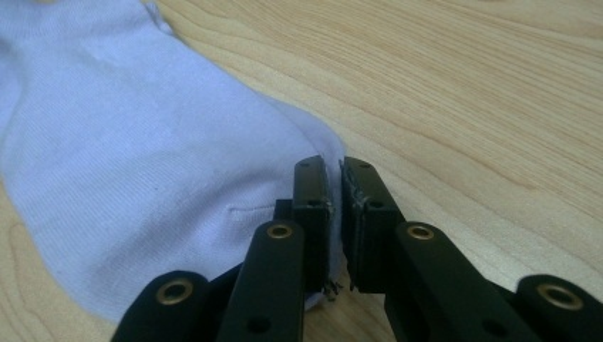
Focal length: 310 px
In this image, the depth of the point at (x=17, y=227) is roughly 10.4 centimetres.
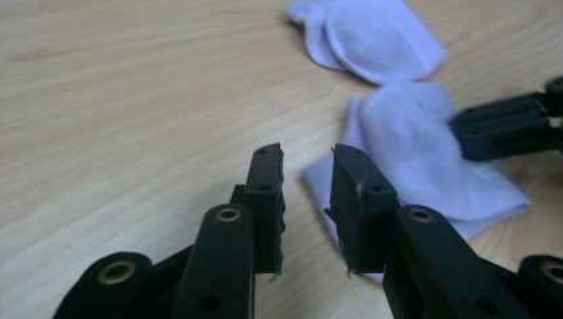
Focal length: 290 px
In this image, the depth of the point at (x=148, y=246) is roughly 11.7 centimetres.
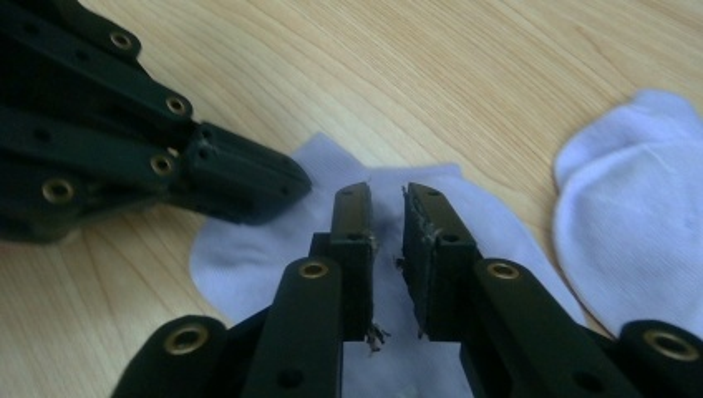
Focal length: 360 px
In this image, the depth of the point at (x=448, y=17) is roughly 17.9 centimetres.
